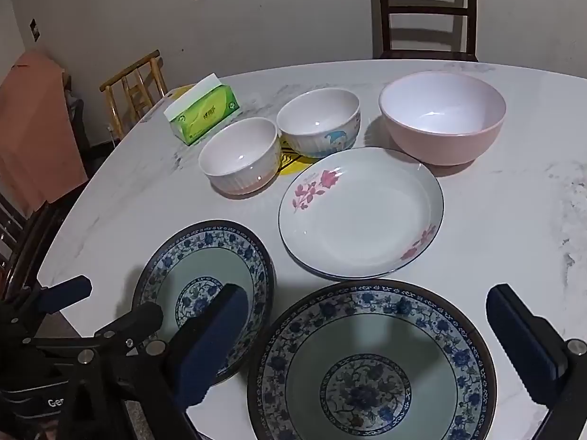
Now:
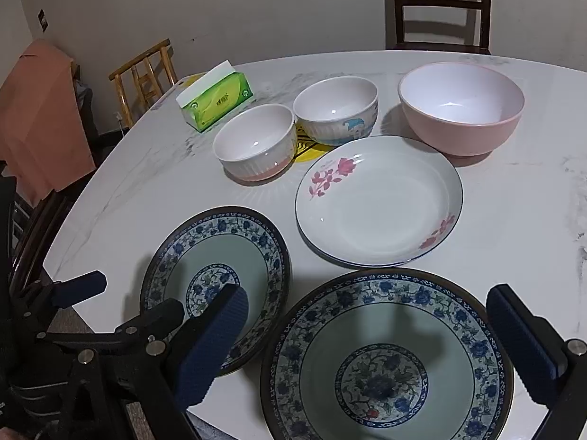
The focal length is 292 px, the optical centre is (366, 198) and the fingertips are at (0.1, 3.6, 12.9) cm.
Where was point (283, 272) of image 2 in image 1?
[267, 285]
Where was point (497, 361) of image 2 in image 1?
[480, 370]
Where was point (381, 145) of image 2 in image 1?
[362, 157]
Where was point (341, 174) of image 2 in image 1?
[324, 186]
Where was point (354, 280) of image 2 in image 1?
[336, 292]
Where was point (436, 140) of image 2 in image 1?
[417, 151]
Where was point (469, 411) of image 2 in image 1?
[453, 419]
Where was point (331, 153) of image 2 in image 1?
[315, 166]
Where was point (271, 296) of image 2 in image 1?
[257, 308]
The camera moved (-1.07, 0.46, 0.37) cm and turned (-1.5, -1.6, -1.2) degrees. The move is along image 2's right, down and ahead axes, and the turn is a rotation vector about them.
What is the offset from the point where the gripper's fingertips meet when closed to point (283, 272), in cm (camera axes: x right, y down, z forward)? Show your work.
Same point in image 1: (267, 285)
Lens distortion: small
Without the rotation = (267, 285) rotated by (1.5, 1.6, 1.2) degrees = (275, 274)
Disparity in x = 275 - 283 = -8 px, too small to triangulate
Depth ≈ 25.5 cm
Right of the camera ≈ -7.7 cm
Down from the camera ≈ 6.8 cm
From the fingertips = (right, down, depth) - fingertips = (-7.7, 6.8, 25.5) - (0.1, 3.6, 12.9) = (-7.8, 3.2, 12.6) cm
Between the fingers? no
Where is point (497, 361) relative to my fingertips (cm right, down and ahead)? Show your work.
Same point in image 1: (480, 370)
Lens distortion: too large to triangulate
Depth ≈ 18.1 cm
Right of the camera ≈ 10.0 cm
Down from the camera ≈ 12.4 cm
From the fingertips = (right, down, depth) - fingertips = (10.0, 12.4, 18.1) - (0.1, 3.6, 12.9) = (9.9, 8.8, 5.2) cm
Between the fingers? no
